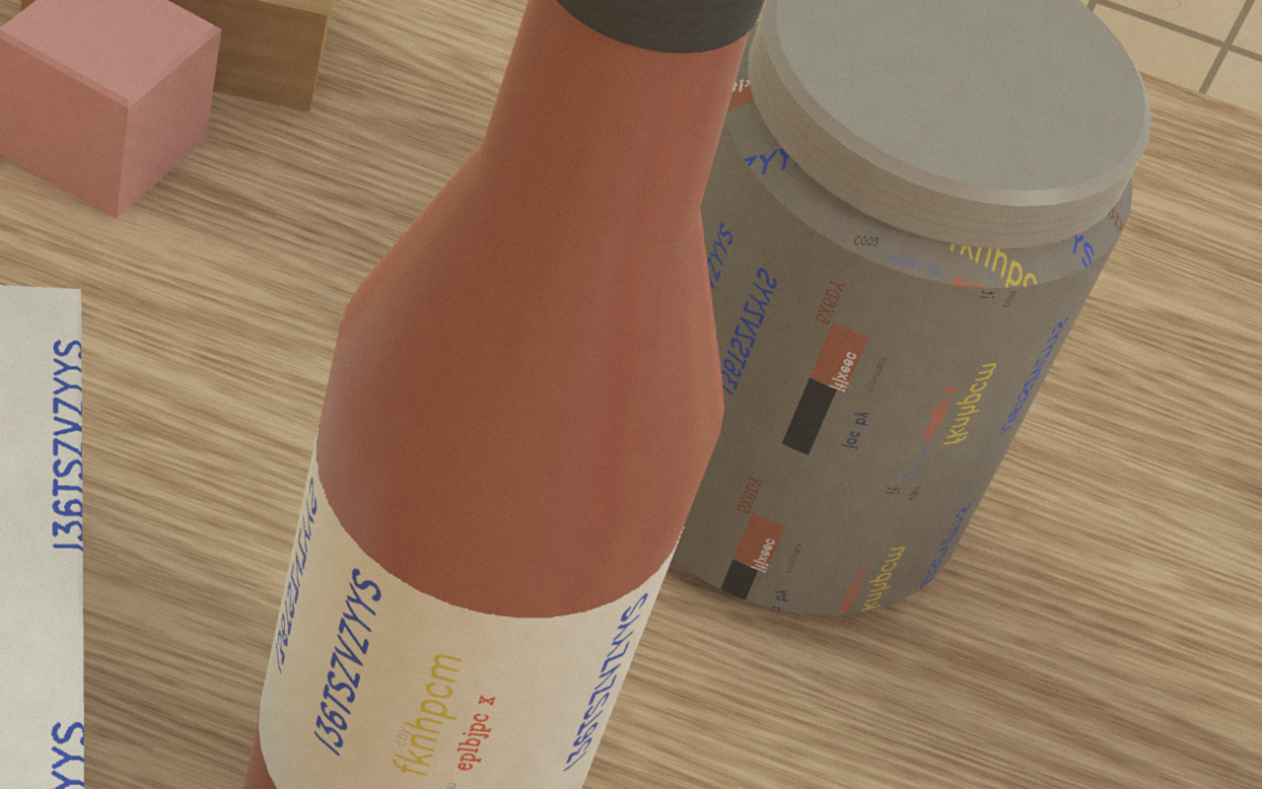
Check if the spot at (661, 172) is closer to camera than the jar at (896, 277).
Yes
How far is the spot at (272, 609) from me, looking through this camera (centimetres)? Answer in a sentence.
The camera depth at the spot at (272, 609) is 49.9 cm.
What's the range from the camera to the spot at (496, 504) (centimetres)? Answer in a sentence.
The camera sees the spot at (496, 504) at a depth of 34.7 cm.
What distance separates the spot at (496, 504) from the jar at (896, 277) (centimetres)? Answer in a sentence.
Going straight from the spot at (496, 504) to the jar at (896, 277) covers 12.9 cm.
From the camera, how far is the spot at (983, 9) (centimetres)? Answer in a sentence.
The z-distance from the camera to the spot at (983, 9) is 47.6 cm.
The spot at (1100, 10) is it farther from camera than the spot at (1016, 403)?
Yes
